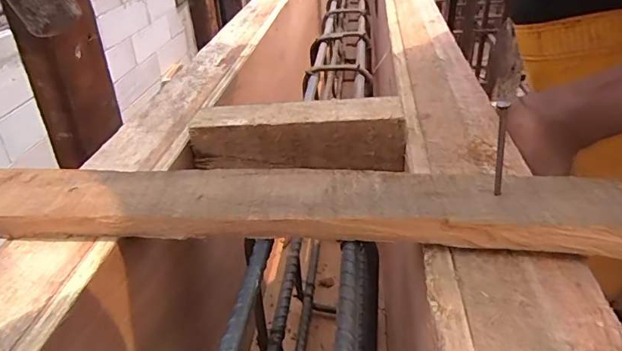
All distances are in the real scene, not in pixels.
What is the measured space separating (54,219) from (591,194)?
0.849 ft

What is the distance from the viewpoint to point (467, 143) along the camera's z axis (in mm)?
296

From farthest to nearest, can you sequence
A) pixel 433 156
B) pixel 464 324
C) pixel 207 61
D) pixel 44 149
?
pixel 44 149 → pixel 207 61 → pixel 433 156 → pixel 464 324

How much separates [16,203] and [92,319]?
8.1 centimetres

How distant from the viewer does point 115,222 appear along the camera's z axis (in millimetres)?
218

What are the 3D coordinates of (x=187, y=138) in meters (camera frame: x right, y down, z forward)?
(-0.091, -0.028, 0.315)

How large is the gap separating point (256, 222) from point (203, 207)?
0.03 metres

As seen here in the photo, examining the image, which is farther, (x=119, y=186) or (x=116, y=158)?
(x=116, y=158)

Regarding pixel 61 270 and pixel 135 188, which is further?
pixel 135 188

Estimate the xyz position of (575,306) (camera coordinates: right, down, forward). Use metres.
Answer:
(0.104, 0.051, 0.191)

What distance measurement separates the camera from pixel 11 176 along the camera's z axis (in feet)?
0.82

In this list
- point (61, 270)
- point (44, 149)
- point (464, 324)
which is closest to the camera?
point (464, 324)

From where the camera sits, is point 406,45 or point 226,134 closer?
point 226,134

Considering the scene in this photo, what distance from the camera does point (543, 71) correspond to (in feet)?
1.48

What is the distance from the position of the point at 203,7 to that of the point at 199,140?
0.76 metres

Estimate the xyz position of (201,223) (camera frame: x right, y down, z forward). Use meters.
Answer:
(-0.053, 0.022, 0.212)

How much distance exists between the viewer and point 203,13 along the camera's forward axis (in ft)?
3.18

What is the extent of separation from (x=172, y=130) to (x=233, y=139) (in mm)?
55

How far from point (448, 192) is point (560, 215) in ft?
0.15

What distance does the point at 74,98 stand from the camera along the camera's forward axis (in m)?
0.44

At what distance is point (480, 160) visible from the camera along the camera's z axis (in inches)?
10.94

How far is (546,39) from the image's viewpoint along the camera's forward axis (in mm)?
431

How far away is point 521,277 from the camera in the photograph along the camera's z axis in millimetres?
204
